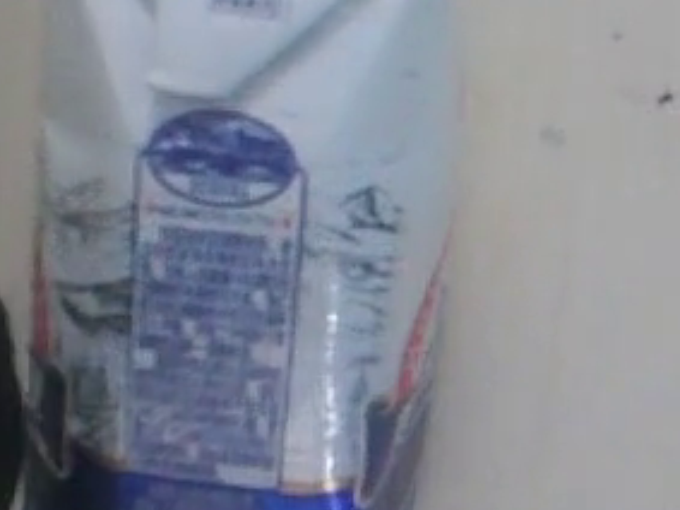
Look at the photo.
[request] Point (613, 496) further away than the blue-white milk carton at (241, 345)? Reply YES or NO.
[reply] YES
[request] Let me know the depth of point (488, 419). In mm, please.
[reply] 192 mm
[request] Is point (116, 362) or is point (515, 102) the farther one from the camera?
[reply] point (515, 102)
